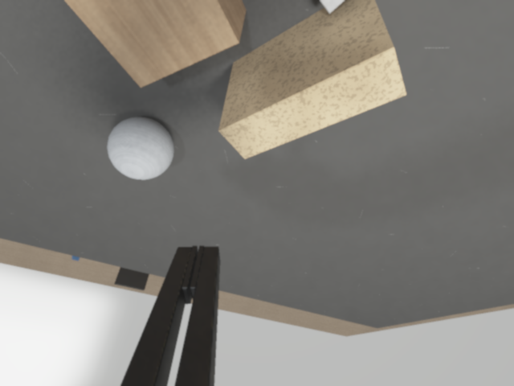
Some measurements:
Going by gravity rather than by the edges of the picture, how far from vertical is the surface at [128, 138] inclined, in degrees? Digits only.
27
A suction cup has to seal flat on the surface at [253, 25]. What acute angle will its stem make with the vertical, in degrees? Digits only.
0
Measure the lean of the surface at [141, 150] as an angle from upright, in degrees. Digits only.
42
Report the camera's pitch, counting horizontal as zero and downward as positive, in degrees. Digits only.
36
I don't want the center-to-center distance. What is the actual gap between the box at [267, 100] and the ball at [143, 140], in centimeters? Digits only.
10.5
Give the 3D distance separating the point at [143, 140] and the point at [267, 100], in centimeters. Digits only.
16.1
